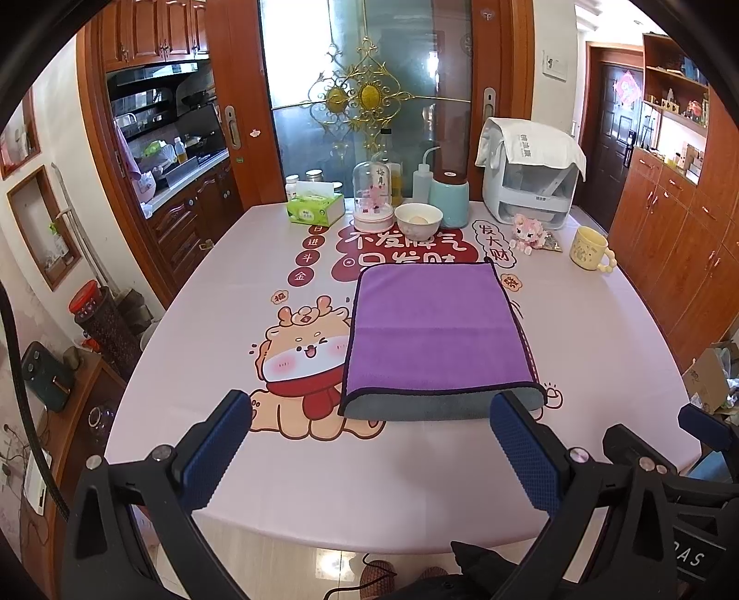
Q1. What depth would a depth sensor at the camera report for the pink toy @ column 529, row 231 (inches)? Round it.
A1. 23 inches

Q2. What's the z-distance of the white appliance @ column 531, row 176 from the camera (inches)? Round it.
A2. 24 inches

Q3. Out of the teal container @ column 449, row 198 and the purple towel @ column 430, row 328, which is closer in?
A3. The purple towel

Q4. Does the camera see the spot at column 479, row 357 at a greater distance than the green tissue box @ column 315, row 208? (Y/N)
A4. N

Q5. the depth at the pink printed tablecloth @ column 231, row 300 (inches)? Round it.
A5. 21 inches

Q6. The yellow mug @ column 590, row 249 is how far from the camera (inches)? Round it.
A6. 20 inches

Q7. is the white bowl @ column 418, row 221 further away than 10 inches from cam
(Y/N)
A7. Y

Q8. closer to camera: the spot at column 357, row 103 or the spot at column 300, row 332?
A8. The spot at column 300, row 332

